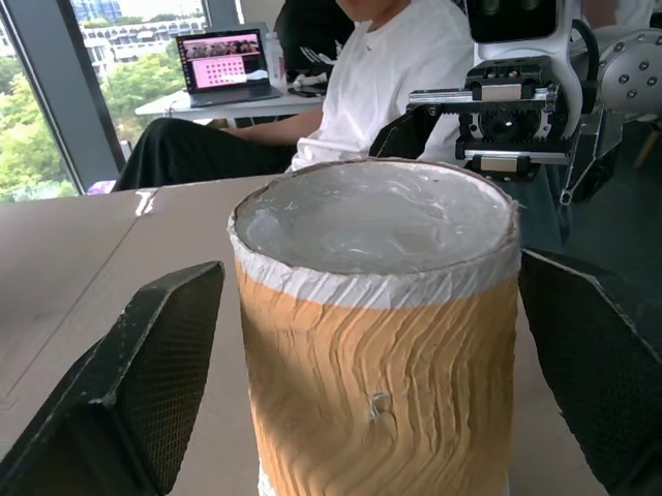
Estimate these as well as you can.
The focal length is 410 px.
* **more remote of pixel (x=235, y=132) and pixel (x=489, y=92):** Pixel (x=235, y=132).
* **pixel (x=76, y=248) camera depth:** 41.9 cm.
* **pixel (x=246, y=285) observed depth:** 7.6 cm.
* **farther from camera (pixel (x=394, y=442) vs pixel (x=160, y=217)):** Pixel (x=160, y=217).
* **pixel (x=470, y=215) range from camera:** 8.1 cm.
